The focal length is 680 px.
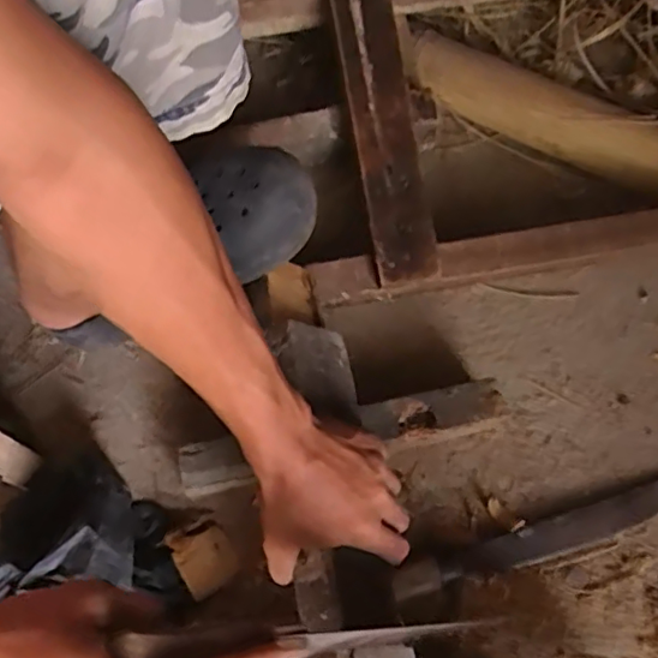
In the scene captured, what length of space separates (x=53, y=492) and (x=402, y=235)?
1.282 ft

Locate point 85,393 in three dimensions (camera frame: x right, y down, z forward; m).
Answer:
(-0.243, 0.064, 0.675)

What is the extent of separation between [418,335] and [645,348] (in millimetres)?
235

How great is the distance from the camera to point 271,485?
463mm

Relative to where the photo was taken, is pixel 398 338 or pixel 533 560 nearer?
pixel 533 560

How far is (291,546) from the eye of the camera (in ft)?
1.55

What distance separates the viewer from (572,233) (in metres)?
0.67

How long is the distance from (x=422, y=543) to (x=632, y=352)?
30.4cm

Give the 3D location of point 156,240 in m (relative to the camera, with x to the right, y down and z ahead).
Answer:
(-0.082, -0.042, 0.323)

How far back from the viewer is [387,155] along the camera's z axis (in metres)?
0.66

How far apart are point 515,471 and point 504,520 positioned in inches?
1.95

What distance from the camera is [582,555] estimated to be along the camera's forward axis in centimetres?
61.2

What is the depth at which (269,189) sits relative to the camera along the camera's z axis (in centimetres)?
53.7

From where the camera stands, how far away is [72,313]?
1.816ft

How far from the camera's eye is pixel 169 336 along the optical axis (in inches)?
14.26

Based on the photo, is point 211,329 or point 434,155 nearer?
point 211,329

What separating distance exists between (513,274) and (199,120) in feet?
1.33

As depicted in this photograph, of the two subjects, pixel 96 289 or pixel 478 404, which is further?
pixel 478 404

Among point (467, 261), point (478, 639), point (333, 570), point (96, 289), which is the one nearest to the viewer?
point (96, 289)

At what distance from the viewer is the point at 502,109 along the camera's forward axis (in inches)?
30.64

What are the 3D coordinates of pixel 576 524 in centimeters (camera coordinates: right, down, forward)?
(22.7, 17.9, 62.2)

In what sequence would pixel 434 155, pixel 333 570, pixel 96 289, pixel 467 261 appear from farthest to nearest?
pixel 434 155
pixel 467 261
pixel 333 570
pixel 96 289

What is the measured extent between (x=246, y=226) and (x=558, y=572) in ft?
1.35
